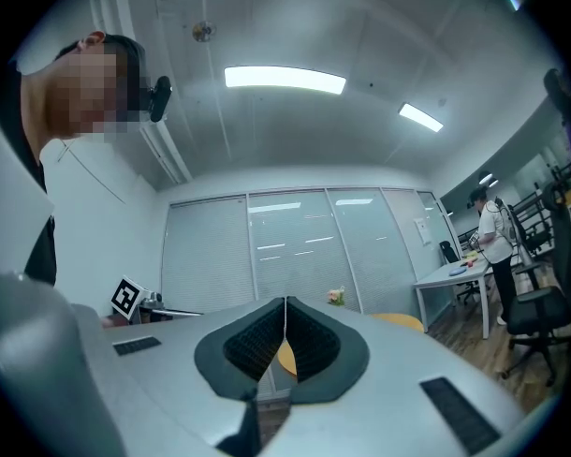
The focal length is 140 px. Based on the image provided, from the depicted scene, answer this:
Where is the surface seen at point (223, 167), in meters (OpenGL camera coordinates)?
(-0.924, 0.911, -1.905)

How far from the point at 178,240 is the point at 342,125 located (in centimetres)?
317.7

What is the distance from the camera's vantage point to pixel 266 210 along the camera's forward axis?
1.722 m

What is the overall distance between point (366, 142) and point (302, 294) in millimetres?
3237

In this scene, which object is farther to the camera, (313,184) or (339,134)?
(339,134)

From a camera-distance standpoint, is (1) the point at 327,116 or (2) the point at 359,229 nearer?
(2) the point at 359,229

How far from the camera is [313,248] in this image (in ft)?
5.228

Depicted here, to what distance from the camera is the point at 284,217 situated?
1711 millimetres

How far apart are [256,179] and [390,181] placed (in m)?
2.483

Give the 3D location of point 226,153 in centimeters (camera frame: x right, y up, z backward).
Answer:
(-94.1, 121.4, -202.4)

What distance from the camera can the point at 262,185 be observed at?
6.060 feet

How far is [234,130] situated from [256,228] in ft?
5.583

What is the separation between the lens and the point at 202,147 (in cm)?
201.3

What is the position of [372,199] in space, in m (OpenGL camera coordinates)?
(1.374, 0.454, -2.019)

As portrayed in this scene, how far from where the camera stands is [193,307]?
3.878 feet

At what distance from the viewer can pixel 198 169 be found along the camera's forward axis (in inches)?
72.86

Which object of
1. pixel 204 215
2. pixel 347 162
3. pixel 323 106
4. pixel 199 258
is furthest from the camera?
pixel 347 162

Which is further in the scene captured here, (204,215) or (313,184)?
(313,184)

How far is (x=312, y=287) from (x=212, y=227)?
1.309 metres

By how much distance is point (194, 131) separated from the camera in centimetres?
169.3

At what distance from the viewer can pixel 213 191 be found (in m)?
1.726

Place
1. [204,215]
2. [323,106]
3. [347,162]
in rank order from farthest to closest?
[347,162] → [323,106] → [204,215]

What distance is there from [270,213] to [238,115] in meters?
1.617
